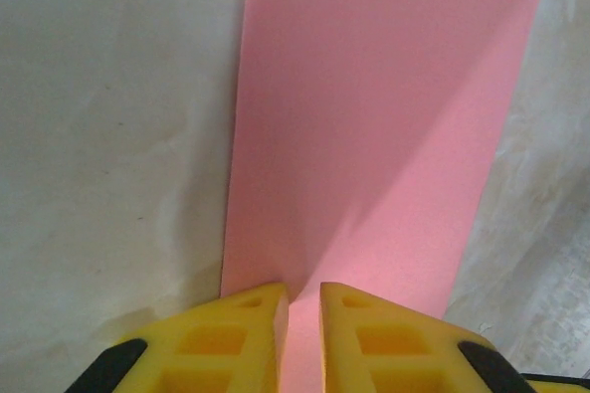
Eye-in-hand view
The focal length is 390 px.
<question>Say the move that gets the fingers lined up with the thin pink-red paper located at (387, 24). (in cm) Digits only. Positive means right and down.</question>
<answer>[+1.8, -6.1]</answer>
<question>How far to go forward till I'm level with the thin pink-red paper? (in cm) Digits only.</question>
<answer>1.8</answer>
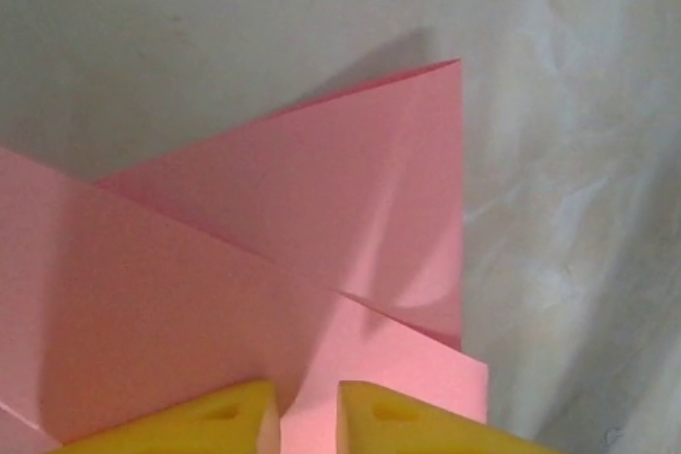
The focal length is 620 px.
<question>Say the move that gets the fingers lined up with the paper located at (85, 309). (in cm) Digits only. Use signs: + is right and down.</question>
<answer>[-2.5, -2.9]</answer>
